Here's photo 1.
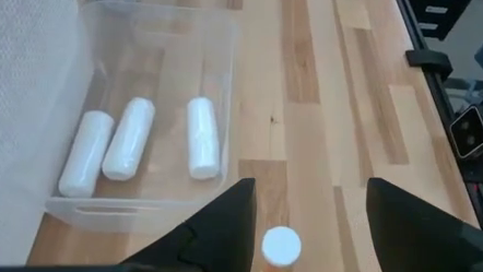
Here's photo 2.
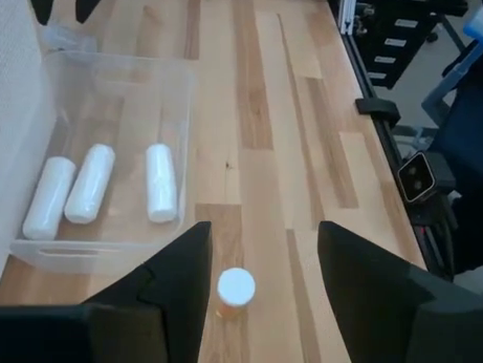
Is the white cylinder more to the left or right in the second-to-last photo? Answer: left
